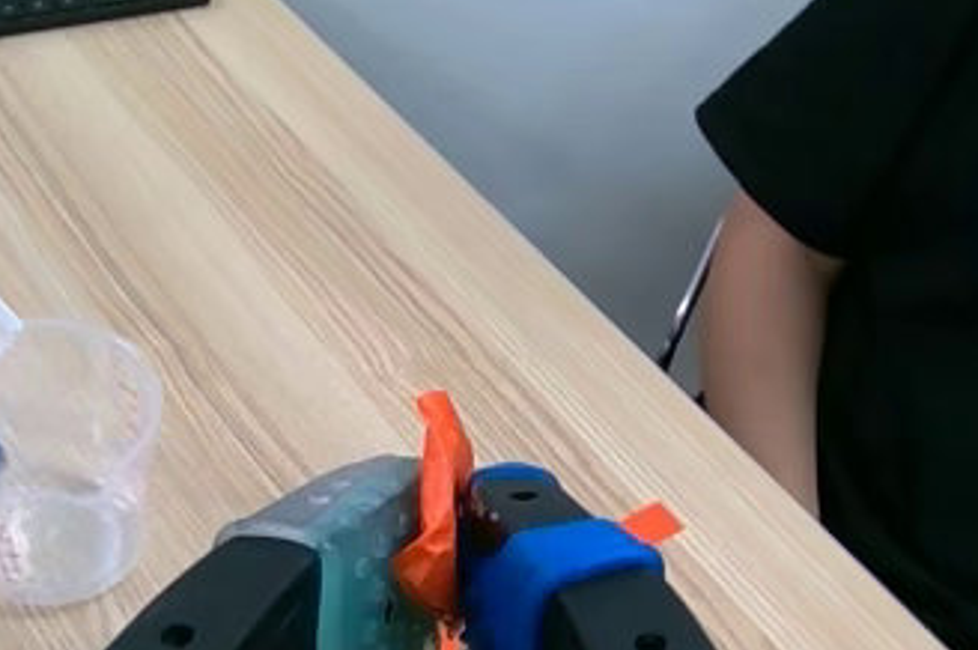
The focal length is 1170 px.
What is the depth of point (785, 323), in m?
0.766
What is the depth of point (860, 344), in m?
0.740
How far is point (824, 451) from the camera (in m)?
0.770
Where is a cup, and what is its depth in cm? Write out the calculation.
Location: (70, 395)
Edges: (37, 321), (63, 603)
Size in pixels = sqrt((63 - 37)^2 + (603 - 321)^2) = 283 px
Physical size ≈ 11.5 cm
Distance = focal length * physical size / size in pixels = 1170 * 11.5 / 283 = 47.5 cm
